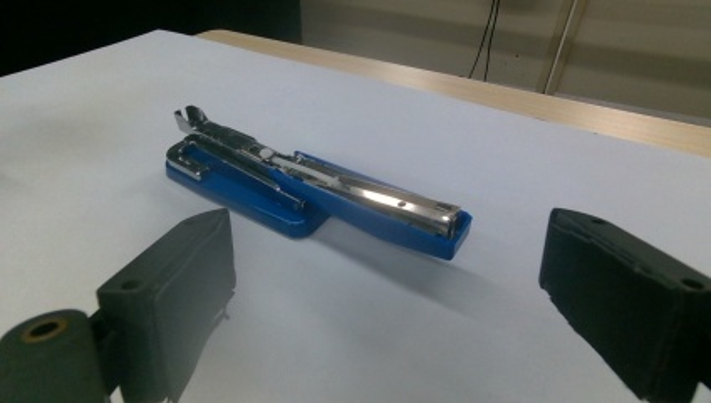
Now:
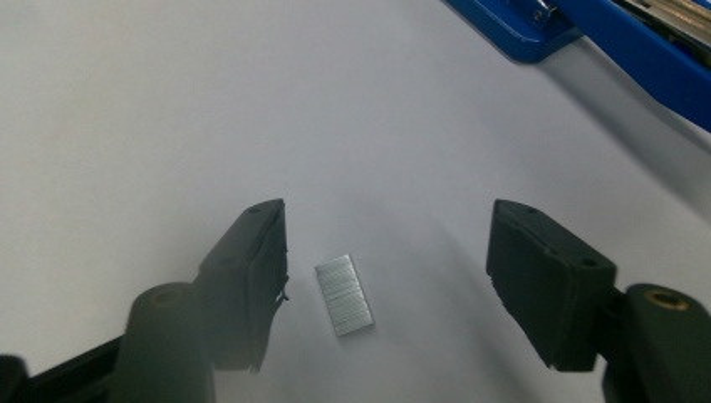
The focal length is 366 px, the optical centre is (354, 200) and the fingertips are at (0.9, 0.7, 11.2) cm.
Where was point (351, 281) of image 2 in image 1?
out of view
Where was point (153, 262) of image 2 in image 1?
out of view
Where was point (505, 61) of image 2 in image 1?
[286, 239]
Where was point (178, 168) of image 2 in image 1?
out of view
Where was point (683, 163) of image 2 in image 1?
[420, 274]
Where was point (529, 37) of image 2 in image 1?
[295, 221]
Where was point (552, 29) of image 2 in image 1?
[309, 213]
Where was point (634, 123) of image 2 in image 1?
[383, 257]
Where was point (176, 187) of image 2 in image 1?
out of view
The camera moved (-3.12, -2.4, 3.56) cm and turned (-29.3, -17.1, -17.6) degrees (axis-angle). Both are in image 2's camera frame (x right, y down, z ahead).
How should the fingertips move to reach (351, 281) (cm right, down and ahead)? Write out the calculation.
In image 1: out of view, so can't triangulate
Estimated depth ~ 12.7 cm
Right of the camera = (x - centre x) * depth / focal length = (351 - 354) * 12.7 / 366 = -0.1 cm
Down from the camera = (y - centre y) * depth / focal length = (281 - 200) * 12.7 / 366 = 2.8 cm
From the fingertips = (right, down, depth) - fingertips = (-0.1, 2.8, 12.7) - (0.9, 0.7, 11.2) = (-1.0, 2.1, 1.5) cm
Between the fingers? no
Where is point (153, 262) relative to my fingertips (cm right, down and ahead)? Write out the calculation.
In image 1: out of view, so can't triangulate
Estimated depth ~ 13.5 cm
Right of the camera = (x - centre x) * depth / focal length = (153 - 354) * 13.5 / 366 = -7.4 cm
Down from the camera = (y - centre y) * depth / focal length = (262 - 200) * 13.5 / 366 = 2.3 cm
From the fingertips = (right, down, depth) - fingertips = (-7.4, 2.3, 13.5) - (0.9, 0.7, 11.2) = (-8.3, 1.6, 2.3) cm
Between the fingers? no
